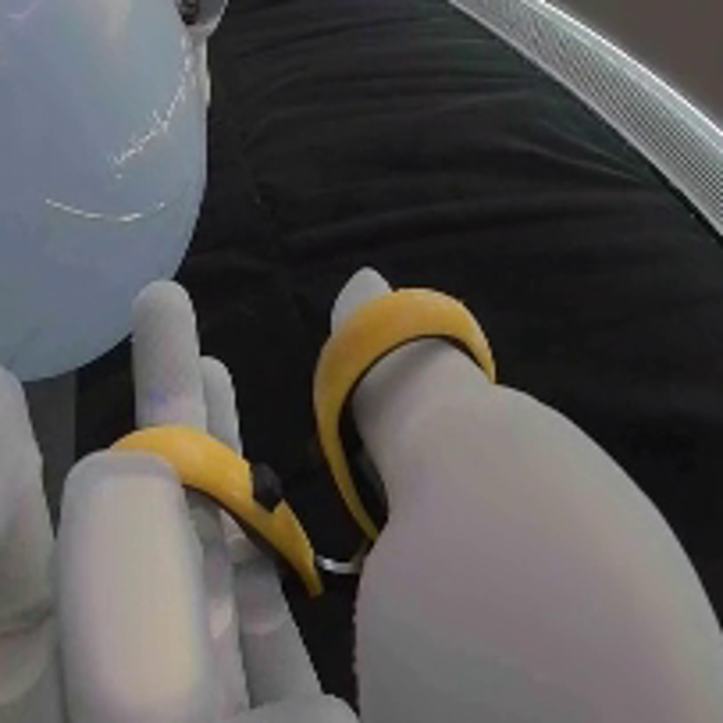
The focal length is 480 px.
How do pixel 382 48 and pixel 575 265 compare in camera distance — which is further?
pixel 382 48

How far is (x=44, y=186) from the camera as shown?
142 mm

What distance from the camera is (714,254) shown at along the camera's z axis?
1.13 metres

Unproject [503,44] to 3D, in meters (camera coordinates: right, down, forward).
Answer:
(0.574, -1.041, 1.786)

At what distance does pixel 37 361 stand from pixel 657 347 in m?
1.06

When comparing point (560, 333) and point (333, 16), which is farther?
point (333, 16)

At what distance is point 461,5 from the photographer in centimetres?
200.4

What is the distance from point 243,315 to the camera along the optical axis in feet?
3.07

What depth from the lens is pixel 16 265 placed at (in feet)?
0.48

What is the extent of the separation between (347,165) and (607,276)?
670 millimetres

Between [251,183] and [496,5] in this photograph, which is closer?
[251,183]

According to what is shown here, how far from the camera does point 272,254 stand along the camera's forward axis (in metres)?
1.04

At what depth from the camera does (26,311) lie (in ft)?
0.53

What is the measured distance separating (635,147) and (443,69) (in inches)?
26.42

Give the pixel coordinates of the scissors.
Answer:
(407, 325)

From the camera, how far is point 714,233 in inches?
46.94

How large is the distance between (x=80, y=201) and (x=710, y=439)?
1.02 meters

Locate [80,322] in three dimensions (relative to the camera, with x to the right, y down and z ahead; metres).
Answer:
(-0.121, -0.017, 0.187)
